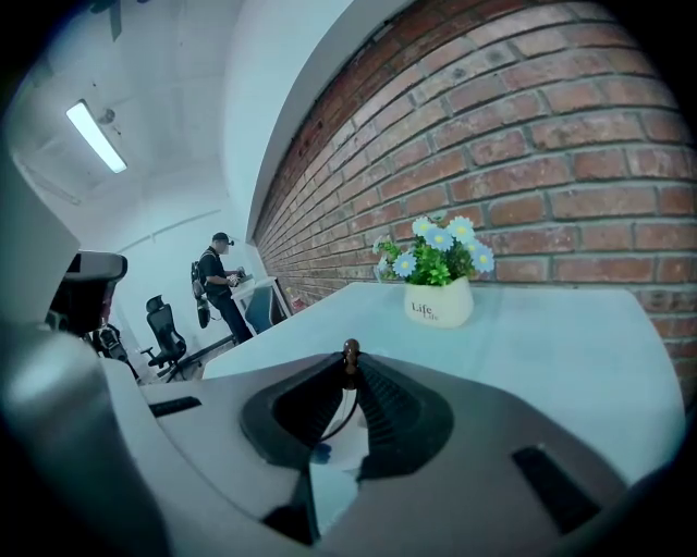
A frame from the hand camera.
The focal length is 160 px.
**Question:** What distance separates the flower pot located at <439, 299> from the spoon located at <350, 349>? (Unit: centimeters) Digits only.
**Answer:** 18.8

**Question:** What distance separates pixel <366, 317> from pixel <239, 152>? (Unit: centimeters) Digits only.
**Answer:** 144.0

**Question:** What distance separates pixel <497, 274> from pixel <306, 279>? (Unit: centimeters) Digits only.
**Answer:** 106.4

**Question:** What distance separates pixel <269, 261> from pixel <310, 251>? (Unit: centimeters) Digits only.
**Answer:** 138.1

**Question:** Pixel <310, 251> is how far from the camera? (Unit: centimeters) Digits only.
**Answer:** 91.5

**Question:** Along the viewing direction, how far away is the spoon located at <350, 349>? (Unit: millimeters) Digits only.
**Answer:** 106

